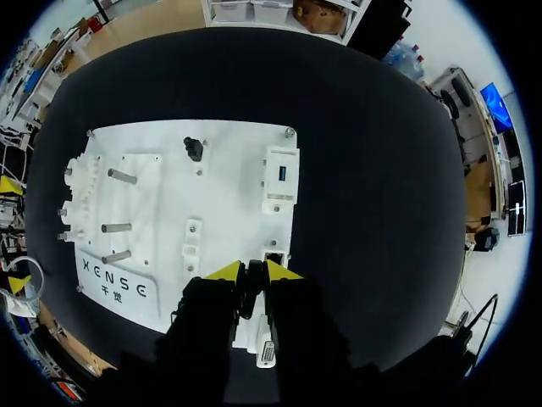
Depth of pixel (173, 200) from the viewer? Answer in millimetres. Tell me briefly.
Along the camera's viewing axis, pixel (173, 200) is 163 mm out.
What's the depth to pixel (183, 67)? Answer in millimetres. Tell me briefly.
Seen from the camera, pixel (183, 67) lies at a depth of 185 mm.
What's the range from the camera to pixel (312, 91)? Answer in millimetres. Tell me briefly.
In camera coordinates, pixel (312, 91) has a depth of 190 mm.
